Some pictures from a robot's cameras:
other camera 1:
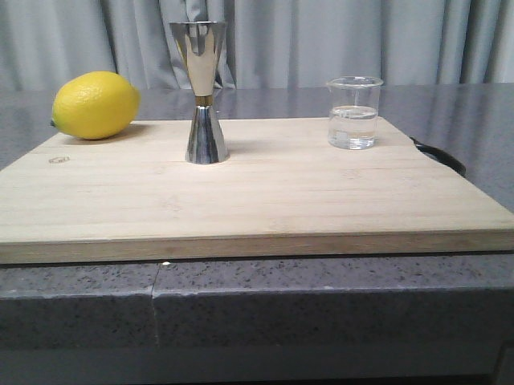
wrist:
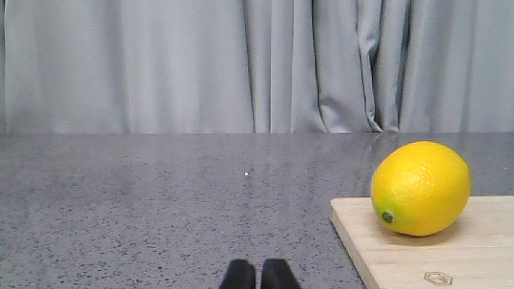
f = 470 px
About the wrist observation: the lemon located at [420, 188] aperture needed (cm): 7
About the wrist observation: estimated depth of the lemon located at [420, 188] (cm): 33
